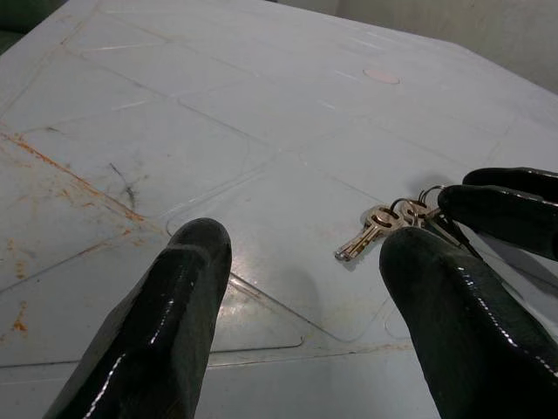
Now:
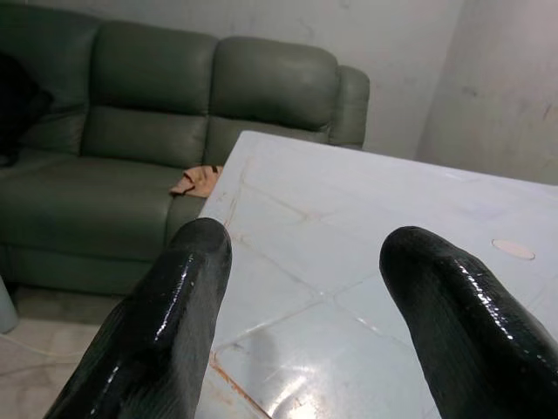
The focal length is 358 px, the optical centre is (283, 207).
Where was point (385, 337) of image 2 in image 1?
[225, 127]
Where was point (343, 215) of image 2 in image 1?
[215, 43]
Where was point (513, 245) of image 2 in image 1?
[384, 74]
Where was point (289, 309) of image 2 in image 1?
[123, 106]
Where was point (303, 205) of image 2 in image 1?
[169, 33]
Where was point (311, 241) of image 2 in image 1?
[169, 59]
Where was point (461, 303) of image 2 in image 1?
on the gripper
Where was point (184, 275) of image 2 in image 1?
on the gripper
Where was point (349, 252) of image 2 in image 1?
[209, 70]
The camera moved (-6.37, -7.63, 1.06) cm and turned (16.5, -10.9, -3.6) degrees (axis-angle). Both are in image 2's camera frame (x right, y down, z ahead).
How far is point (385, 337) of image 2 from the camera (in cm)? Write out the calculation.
Same point in image 1: (225, 127)
Lens distortion: small
Corrected for the turn = (225, 127) rotated by (-16.5, 10.9, 3.6) degrees = (296, 231)
Disparity in y = 231 - 337 = -106 px
Pixels from centre = 231 - 207 = 24 px
Depth = (focal length * move down - pixels from centre * move ahead) / disparity = (358 * (-7.63) - 24 * 1.06) / (-106) = (-2731.54 - 25.44) / (-106) = -2756.98 / (-106) = 26.0 cm
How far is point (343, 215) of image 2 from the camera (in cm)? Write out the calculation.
Same point in image 1: (215, 43)
Lens distortion: small
Corrected for the turn = (215, 43) rotated by (-16.5, 10.9, 3.6) degrees = (293, 156)
Disparity in y = 156 - 215 = -59 px
Pixels from centre = 156 - 207 = -51 px
Depth = (focal length * move down - pixels from centre * move ahead) / disparity = (358 * (-7.63) - (-51) * 1.06) / (-59) = (-2731.54 - (-54.06)) / (-59) = -2677.48 / (-59) = 45.4 cm
